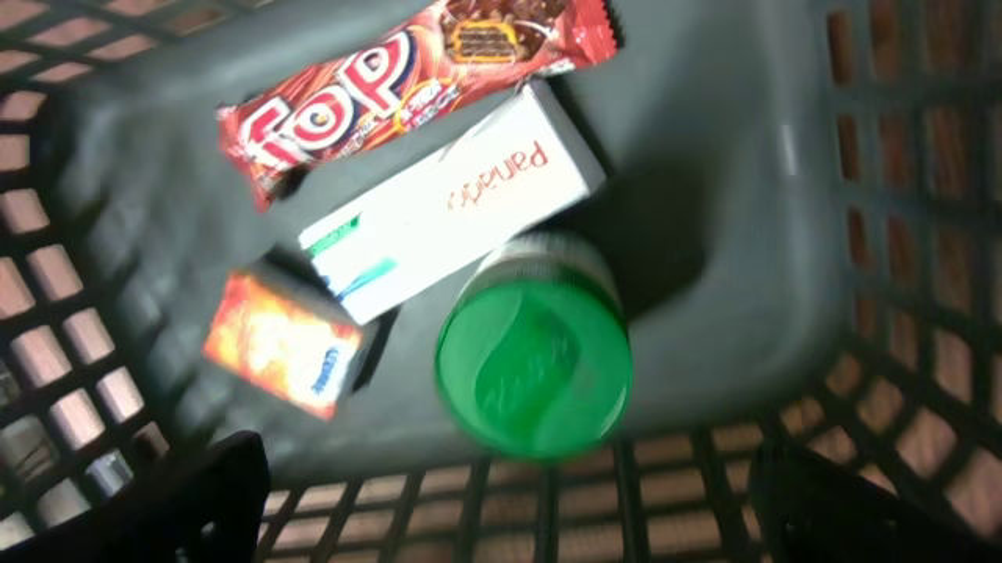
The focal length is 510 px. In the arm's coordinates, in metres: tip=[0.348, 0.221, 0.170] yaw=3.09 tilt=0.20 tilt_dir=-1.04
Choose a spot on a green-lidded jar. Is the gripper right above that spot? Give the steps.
Green-lidded jar: pixel (534, 362)
Where the gripper would land: (525, 326)
Gap right in the picture ≈ 0.003 m
Gap up in the picture ≈ -0.012 m
Picture right, in the arm's axes = (cos(yaw), sin(yaw)) = (cos(3.09), sin(3.09)) = (-0.999, 0.052)
Picture up, in the arm's axes = (-sin(yaw), cos(yaw)) = (-0.052, -0.999)
Move = gap right × picture right + gap up × picture up = 0.003 × (-0.999, 0.052) + (-0.012) × (-0.052, -0.999) = (-0.002, 0.012) m
Goal = tip + move = (0.348, 0.221) + (-0.002, 0.012) = (0.346, 0.233) m
Length of the move = √((-0.002)² + 0.012²) = 0.012 m
Lined up (within 0.02 m)? 0.012 < 0.02, so yes
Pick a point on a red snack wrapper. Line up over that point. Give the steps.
Red snack wrapper: pixel (475, 44)
Where the gripper would land: (525, 326)
Gap right in the picture ≈ -0.027 m
Gap up in the picture ≈ 0.093 m
Picture right, in the arm's axes = (cos(yaw), sin(yaw)) = (cos(3.09), sin(3.09)) = (-0.999, 0.052)
Picture up, in the arm's axes = (-sin(yaw), cos(yaw)) = (-0.052, -0.999)
Move = gap right × picture right + gap up × picture up = -0.027 × (-0.999, 0.052) + 0.093 × (-0.052, -0.999) = (0.022, -0.094) m
Goal = tip + move = (0.348, 0.221) + (0.022, -0.094) = (0.370, 0.127) m
Length of the move = √(0.022² + (-0.094)²) = 0.097 m
Lined up before moving (within 0.02 m)? 0.097 ≥ 0.02, so no
